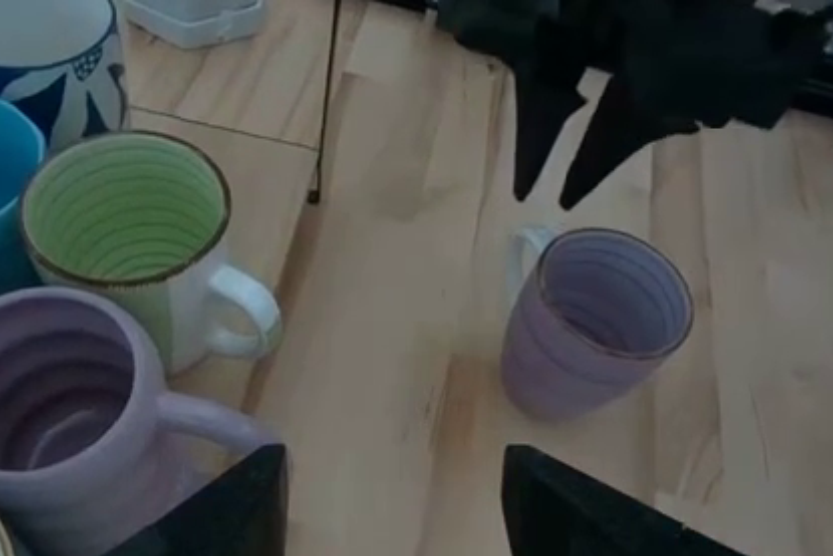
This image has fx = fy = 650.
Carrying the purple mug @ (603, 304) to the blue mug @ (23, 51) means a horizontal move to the left in the frame.
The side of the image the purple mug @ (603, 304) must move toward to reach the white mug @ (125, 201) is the left.
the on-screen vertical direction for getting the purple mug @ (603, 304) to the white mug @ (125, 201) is up
